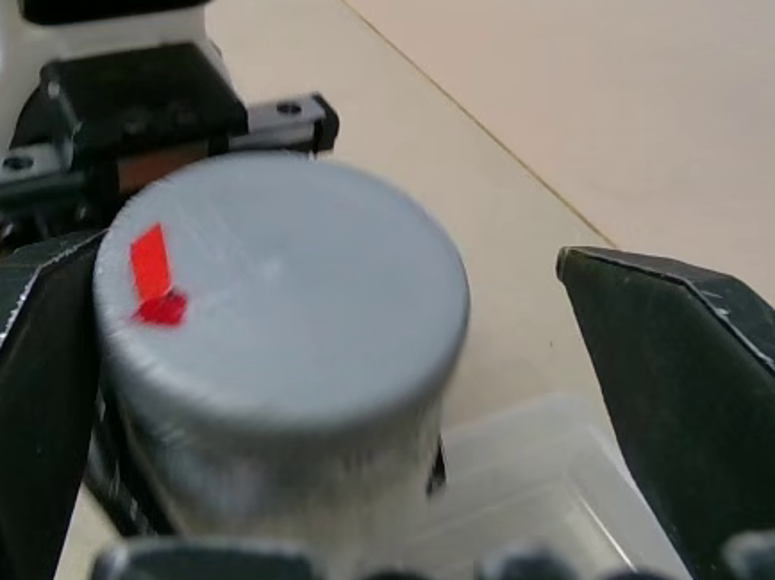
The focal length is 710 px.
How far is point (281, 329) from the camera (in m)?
0.080
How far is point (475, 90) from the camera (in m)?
0.484
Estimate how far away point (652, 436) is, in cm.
8.0
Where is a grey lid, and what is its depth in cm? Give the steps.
Pixel: (324, 286)
Edge pixels: (95, 296), (466, 296)
Size in the image = 466 − 95 = 371 px
Actual size ≈ 4.5 cm
Distance from the camera = focal length × actual size / size in the image = 710 × 4.5 / 371 = 8.6 cm
